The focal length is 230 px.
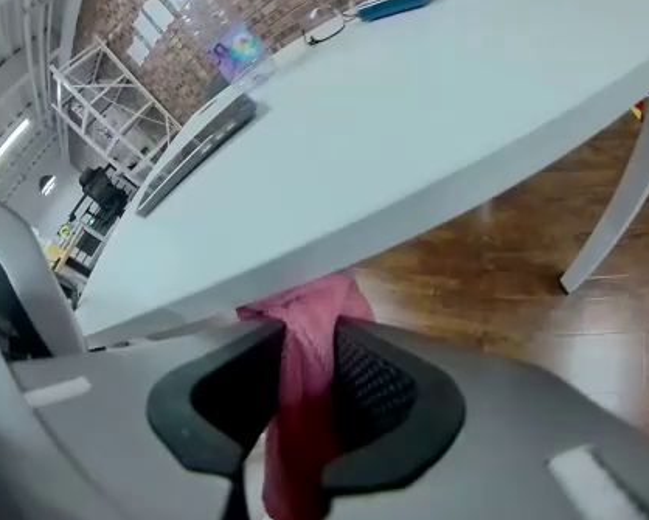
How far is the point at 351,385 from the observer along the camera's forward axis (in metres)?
0.10

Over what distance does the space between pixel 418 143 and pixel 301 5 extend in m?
1.53

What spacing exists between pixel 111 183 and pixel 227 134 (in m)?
3.65

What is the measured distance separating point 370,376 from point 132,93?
324.6cm

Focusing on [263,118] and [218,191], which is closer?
[218,191]

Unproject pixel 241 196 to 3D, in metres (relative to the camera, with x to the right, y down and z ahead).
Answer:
(-0.048, -0.035, 0.126)

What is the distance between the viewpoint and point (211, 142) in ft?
0.57

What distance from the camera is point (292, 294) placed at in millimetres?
114

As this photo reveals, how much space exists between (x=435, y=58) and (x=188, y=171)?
218 mm

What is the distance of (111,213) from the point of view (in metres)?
2.42

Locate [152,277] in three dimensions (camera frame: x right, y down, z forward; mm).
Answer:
(-110, 16, 134)

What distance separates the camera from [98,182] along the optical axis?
2.27 meters

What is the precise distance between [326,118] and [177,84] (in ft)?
8.11

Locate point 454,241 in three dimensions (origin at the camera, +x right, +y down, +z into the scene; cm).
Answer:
(46.5, -5.2, 79.3)

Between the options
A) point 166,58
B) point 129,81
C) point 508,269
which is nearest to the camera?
point 508,269

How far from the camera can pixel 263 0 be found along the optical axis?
2.671 feet

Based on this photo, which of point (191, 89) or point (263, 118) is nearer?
point (263, 118)

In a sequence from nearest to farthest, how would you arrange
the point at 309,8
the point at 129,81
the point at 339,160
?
the point at 339,160 < the point at 309,8 < the point at 129,81

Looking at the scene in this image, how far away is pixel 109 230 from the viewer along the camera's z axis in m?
2.63

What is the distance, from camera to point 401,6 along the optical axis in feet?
0.52

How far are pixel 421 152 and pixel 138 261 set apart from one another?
200 mm

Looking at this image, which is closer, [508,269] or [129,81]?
[508,269]

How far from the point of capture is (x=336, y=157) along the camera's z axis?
106 mm
